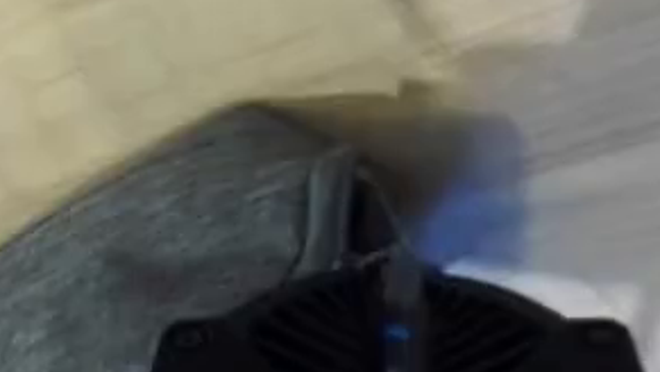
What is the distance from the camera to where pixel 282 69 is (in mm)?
249

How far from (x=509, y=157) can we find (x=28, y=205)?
0.173 m

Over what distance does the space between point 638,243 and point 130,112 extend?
0.535 feet

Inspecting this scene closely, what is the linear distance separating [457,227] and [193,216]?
79mm

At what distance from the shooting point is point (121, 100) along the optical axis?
0.272 metres

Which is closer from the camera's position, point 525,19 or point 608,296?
point 525,19

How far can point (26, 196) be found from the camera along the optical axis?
302 millimetres

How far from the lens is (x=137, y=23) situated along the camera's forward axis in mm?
259

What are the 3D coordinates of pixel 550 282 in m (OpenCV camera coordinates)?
(0.068, 0.030, 0.250)

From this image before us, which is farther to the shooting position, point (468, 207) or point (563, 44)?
point (468, 207)

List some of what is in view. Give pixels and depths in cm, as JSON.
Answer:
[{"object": "bag", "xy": [62, 350], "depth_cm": 23.5}]

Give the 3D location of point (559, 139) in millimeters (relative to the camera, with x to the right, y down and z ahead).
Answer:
(65, -13, 231)

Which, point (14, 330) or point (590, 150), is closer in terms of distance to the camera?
point (590, 150)

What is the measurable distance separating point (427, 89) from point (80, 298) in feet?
0.379

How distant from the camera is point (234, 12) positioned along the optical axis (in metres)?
0.247

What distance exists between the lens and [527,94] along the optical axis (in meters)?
0.228

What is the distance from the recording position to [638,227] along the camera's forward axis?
23.3 cm

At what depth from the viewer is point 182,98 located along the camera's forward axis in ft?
0.868
